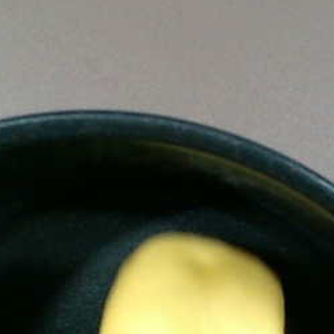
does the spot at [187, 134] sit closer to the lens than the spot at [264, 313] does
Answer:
Yes
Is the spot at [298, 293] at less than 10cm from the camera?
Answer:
No
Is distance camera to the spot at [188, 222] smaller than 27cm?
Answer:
Yes
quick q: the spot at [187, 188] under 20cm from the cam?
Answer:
Yes
